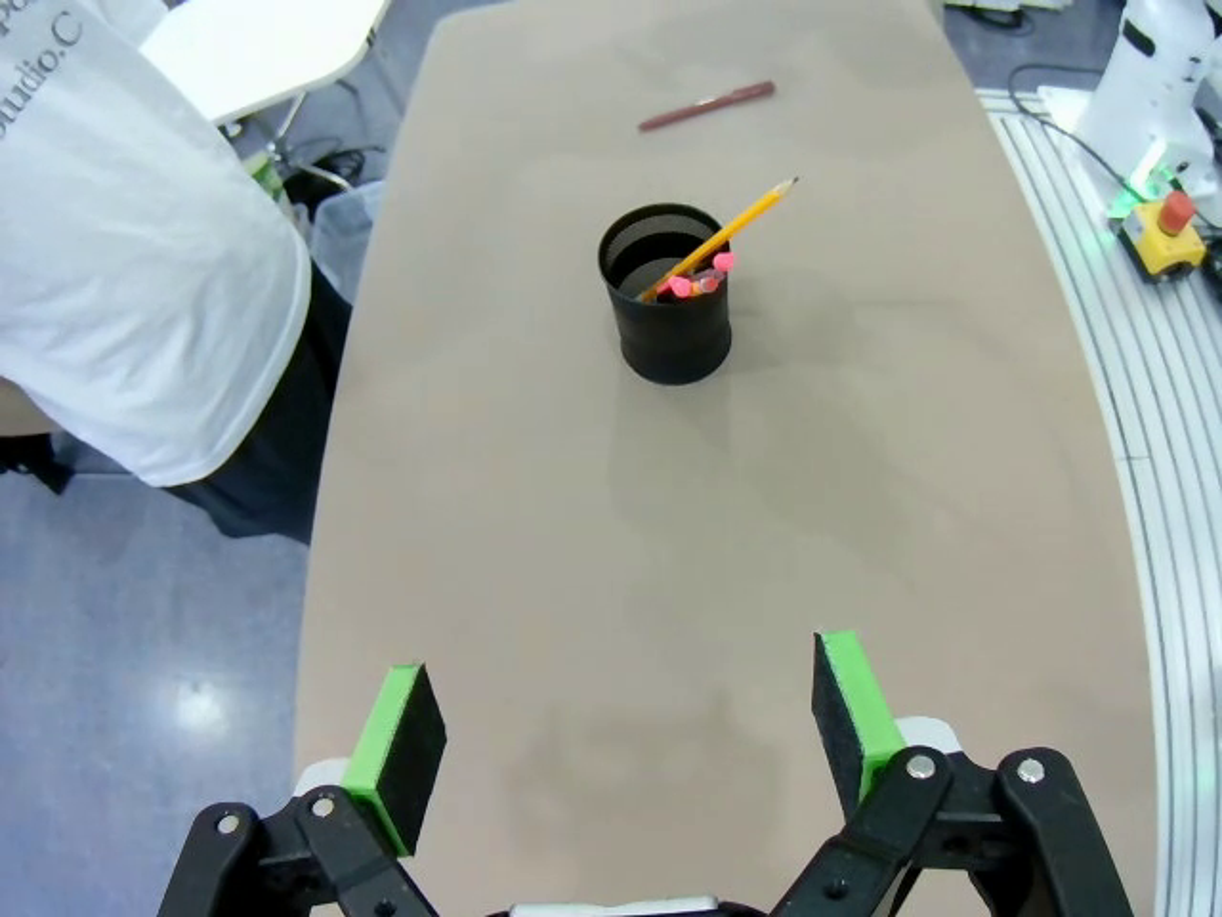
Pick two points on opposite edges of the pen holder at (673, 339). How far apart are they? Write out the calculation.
Actual size ≈ 12.5 cm
Opposite edges: (652, 205), (682, 382)
Size in the image = sqrt((682 - 652)^2 + (382 - 205)^2) = 180 px
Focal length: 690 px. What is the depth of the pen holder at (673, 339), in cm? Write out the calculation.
Depth = focal length * actual size / size in the image = 690 * 12.5 / 180 = 47.9 cm
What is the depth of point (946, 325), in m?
0.476
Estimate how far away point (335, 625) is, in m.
0.470
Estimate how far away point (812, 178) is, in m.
0.544
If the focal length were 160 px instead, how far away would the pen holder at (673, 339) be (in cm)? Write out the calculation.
Depth = focal length * actual size / size in the image = 160 * 12.5 / 180 = 11.1 cm
